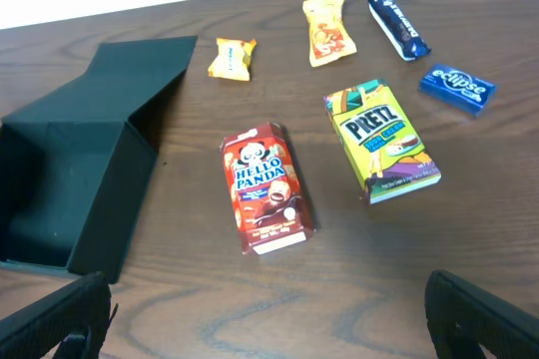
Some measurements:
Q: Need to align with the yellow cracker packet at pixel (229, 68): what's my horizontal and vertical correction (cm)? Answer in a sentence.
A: Move 5.3 centimeters to the left and 2.0 centimeters up.
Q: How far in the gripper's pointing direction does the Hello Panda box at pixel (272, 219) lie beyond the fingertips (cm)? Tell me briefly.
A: Around 21.2 centimeters to go.
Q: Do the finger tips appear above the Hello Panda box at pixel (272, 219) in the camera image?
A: No.
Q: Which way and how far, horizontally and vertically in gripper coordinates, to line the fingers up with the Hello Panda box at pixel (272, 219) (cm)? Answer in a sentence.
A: Aligning the claw with the Hello Panda box at pixel (272, 219) in the gripper's own frame takes 0.9 centimeters to the right and 10.5 centimeters down.
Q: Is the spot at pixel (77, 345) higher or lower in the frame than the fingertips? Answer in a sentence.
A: The spot at pixel (77, 345) is lower in the frame.
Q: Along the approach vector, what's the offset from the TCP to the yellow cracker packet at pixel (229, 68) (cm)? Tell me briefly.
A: Looks like 43.1 centimeters.
